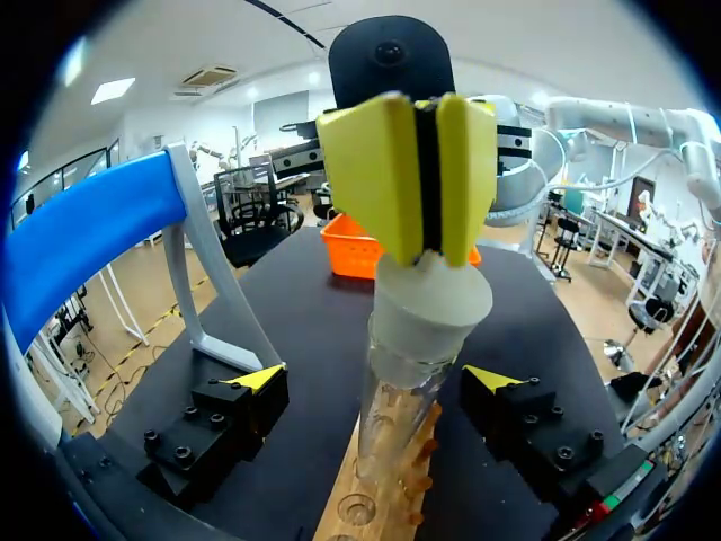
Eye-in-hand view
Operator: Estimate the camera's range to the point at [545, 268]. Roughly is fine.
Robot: 196 cm
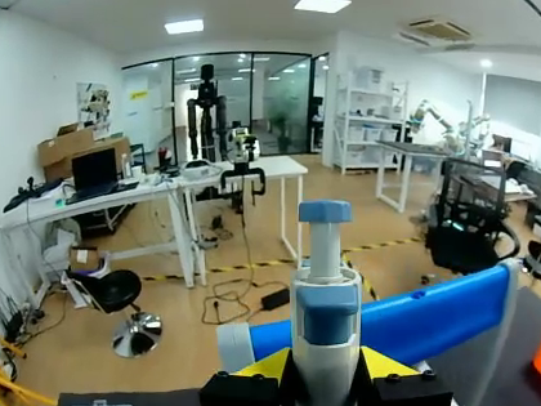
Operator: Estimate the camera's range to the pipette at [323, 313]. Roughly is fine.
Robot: 9 cm
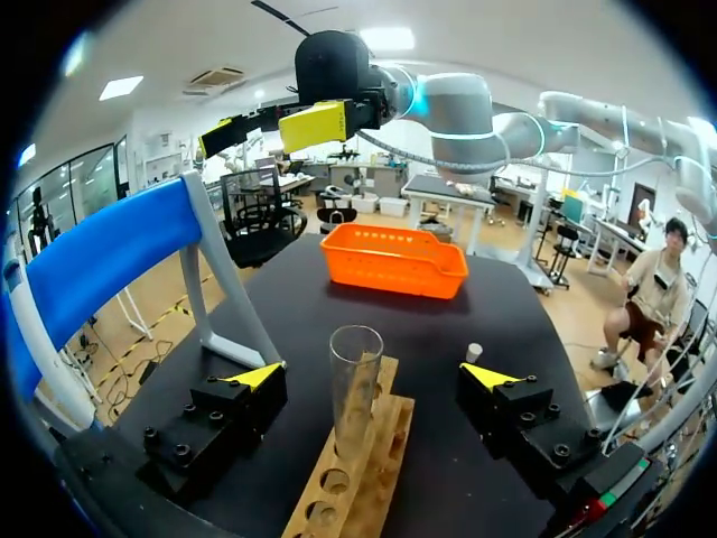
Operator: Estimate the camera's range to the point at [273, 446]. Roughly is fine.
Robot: 21 cm
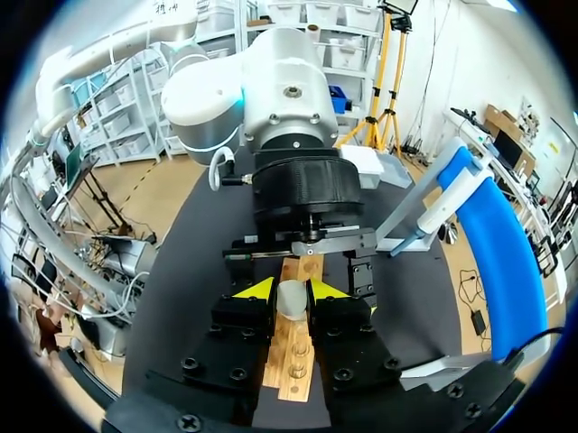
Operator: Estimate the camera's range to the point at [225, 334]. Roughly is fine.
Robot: 7 cm
